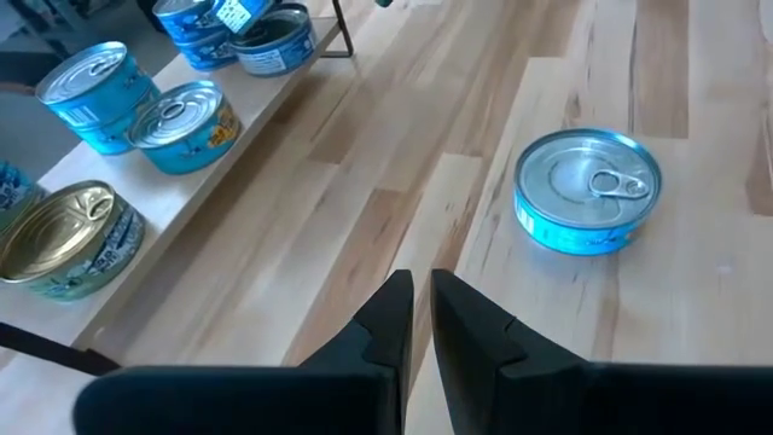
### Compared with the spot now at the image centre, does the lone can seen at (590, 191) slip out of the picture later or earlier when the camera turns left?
Earlier.

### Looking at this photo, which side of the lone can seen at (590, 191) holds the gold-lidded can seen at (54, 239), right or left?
Left.

